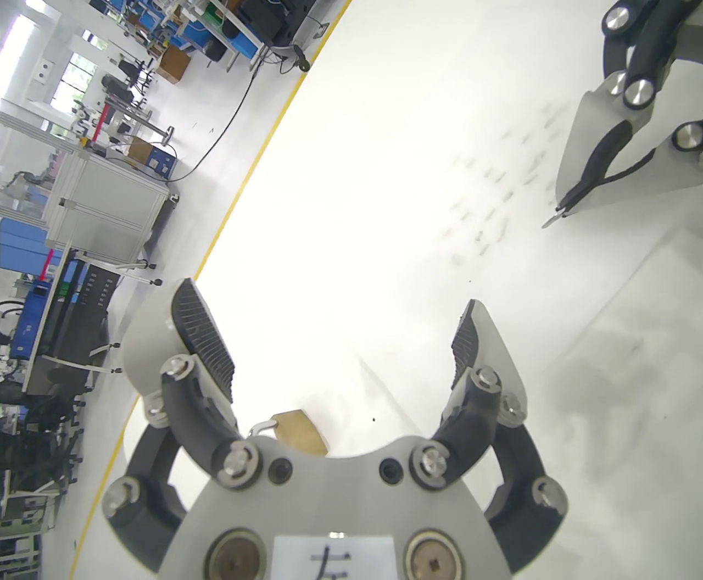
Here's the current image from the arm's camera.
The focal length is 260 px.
1. Is the key at pixel (550, 221) farther from the camera than the surface at (492, 126), or is it the other way around?
a) the key at pixel (550, 221)
b) the surface at (492, 126)
b) the surface at (492, 126)
2. Which is closer: the surface at (341, 6), the surface at (495, 215)?
a) the surface at (341, 6)
b) the surface at (495, 215)
b) the surface at (495, 215)
3. How far off is the surface at (65, 252) from whoever took this picture?
a) 149.8in
b) 79.9in
b) 79.9in
4. Which has more distance from the camera: the surface at (601, 444) or the surface at (240, 319)?
a) the surface at (601, 444)
b) the surface at (240, 319)
b) the surface at (240, 319)
5. i need the depth for the surface at (204, 35)
a) 133.5in
b) 191.2in
a) 133.5in
6. how far apart the key at pixel (550, 221) and the surface at (65, 252)
a) 247.3in
b) 507.1in
c) 120.6in
c) 120.6in
